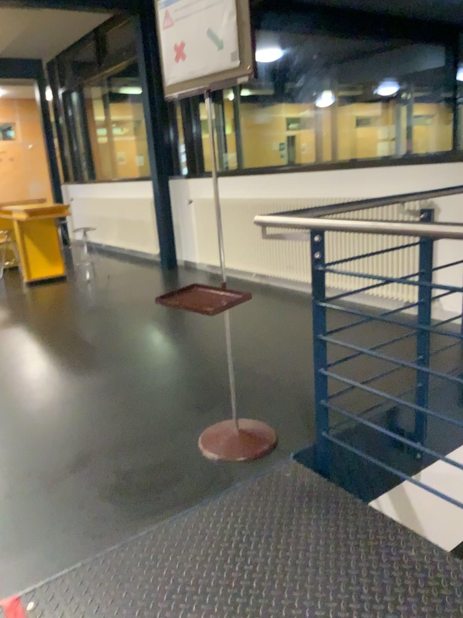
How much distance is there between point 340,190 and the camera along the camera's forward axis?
14.0ft

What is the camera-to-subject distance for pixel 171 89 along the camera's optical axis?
2.04 meters

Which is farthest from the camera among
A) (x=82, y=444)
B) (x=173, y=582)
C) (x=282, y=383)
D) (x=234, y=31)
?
(x=282, y=383)

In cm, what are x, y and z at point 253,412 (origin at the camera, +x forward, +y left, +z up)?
(256, -11, -55)

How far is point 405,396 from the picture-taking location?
7.68 ft

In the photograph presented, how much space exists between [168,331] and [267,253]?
143 cm

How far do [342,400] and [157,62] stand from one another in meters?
1.71

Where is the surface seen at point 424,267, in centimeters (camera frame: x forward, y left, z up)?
(175, -66, 12)

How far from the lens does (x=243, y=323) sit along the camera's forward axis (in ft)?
12.8

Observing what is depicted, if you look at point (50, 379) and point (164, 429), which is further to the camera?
point (50, 379)

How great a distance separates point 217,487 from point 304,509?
351 millimetres

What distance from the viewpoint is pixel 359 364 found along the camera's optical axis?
8.62 ft

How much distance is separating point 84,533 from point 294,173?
12.1 ft

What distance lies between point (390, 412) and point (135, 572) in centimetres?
136

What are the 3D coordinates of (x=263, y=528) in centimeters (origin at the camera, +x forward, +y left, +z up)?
(174, -11, -76)

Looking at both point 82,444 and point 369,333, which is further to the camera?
point 369,333

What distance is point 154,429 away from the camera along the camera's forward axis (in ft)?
8.08

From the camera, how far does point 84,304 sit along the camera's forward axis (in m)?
4.92

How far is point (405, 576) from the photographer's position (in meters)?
1.48

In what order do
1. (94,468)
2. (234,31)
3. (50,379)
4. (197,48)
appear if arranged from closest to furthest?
(234,31), (197,48), (94,468), (50,379)

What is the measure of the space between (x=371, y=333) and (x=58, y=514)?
1.86 metres

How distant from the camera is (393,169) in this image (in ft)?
12.5

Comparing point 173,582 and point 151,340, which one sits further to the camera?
point 151,340
